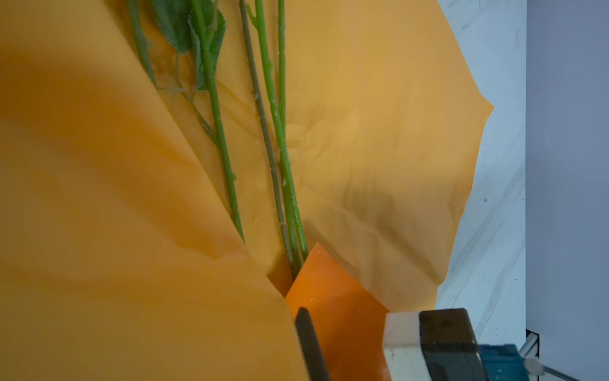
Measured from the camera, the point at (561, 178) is 51.4 cm away.
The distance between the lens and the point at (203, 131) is 15.3 cm.
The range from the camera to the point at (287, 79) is 18.5 cm.
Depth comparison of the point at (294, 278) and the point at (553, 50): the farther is the point at (553, 50).
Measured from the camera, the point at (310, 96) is 19.9 cm away.
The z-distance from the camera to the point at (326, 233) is 21.5 cm.
